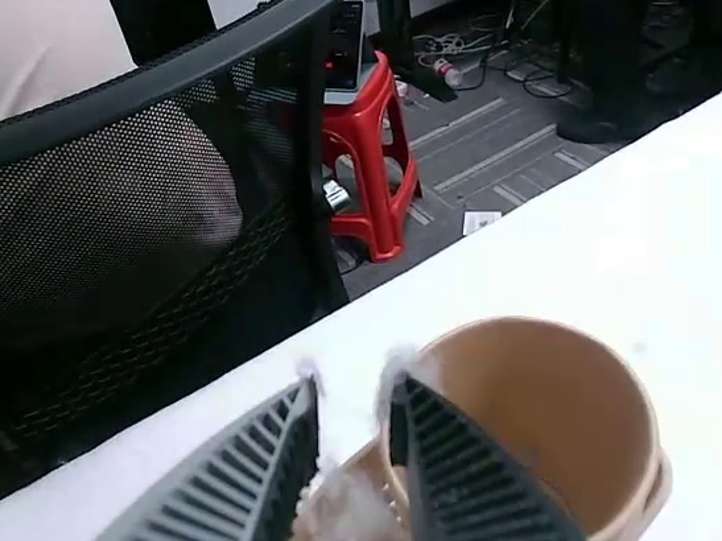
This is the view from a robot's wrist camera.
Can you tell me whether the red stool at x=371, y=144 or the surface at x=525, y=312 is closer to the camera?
surface at x=525, y=312
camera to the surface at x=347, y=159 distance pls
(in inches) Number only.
57.0
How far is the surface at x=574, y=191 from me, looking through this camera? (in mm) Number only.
505
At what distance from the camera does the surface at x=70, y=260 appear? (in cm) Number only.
52.9
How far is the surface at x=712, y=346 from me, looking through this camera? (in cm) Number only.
38.8
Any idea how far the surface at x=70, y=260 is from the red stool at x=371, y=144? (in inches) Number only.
30.9
